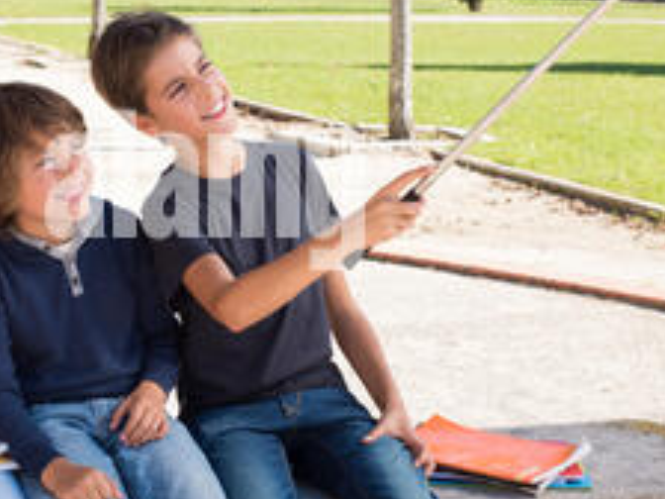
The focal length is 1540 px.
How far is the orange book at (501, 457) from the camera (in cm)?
312.3
